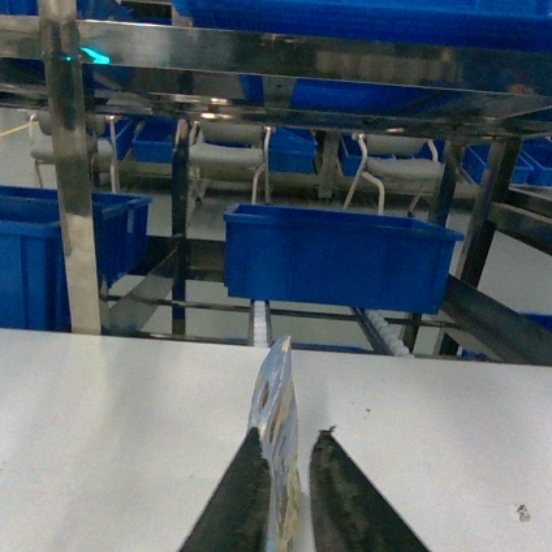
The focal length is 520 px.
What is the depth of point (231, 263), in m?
1.060
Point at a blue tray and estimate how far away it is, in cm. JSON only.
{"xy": [288, 254], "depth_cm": 104.1}
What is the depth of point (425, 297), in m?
1.068
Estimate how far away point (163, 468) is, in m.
0.473
